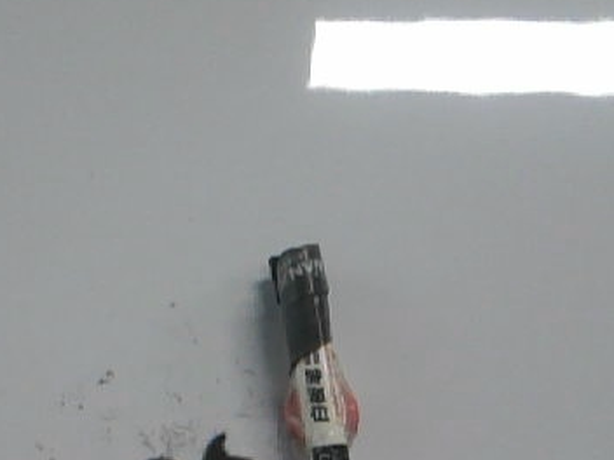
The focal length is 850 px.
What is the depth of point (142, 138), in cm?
38.4
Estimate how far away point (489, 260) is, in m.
0.37
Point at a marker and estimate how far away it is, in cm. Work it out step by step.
Location: (320, 406)
Endpoints: (285, 422), (358, 408)
Span in the image = √((358 - 285)² + (422 - 408)²) = 74 px
Actual span ≈ 3.0 cm
Distance from the camera = focal length · actual span / span in the image = 850 · 3.0 / 74 = 34.5 cm
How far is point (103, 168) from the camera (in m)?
0.38
